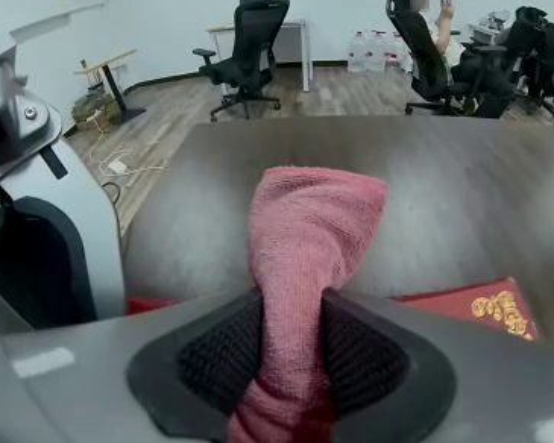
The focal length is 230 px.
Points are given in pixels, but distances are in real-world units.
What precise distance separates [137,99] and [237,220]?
356.5cm

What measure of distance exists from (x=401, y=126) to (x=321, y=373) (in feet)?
1.056

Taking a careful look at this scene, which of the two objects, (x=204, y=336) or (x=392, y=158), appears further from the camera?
(x=392, y=158)

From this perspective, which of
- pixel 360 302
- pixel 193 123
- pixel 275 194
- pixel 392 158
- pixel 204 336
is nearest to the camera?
pixel 204 336

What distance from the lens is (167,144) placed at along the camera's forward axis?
5.765 ft

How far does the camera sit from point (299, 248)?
10.5 centimetres

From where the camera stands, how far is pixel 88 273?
8.9cm

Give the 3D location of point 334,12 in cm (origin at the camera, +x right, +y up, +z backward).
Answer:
(66.9, 246.7, -198.5)

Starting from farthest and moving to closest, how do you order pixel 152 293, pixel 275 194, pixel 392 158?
pixel 392 158
pixel 152 293
pixel 275 194

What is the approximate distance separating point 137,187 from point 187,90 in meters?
1.836

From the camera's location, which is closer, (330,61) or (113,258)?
(113,258)

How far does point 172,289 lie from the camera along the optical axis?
0.592ft

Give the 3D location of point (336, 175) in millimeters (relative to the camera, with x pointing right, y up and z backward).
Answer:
(31, 24, -114)

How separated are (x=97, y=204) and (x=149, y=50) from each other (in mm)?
3827

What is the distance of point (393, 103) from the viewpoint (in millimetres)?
1777

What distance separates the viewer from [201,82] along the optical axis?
269.4cm

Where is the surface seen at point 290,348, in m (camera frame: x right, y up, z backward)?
(0.005, -0.055, -0.095)

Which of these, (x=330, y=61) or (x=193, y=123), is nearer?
(x=193, y=123)

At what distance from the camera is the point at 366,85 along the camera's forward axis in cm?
209.6

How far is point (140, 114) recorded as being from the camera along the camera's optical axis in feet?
7.556

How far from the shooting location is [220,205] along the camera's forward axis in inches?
9.11

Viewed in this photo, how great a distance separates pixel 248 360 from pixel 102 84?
413.1cm

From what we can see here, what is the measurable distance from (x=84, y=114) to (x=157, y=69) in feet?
4.031
